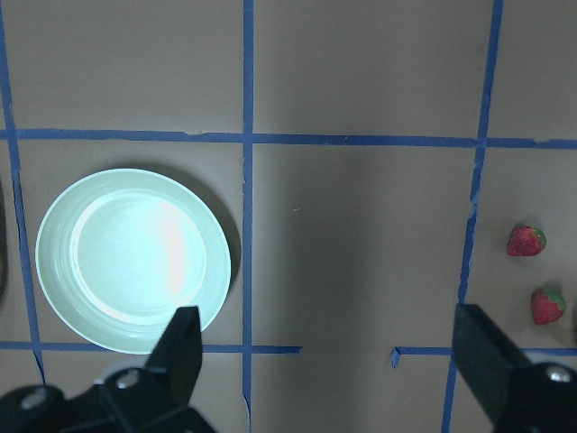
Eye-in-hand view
[request] The red strawberry at (527, 241) gets reached by a sideways scan starting at the image centre if the scan goes which way, right or left?
(A) left
(B) right
[reply] B
[request] Is more or less of the plate at (132, 248) found on the photo's right half than on its left half?
(A) more
(B) less
[reply] B
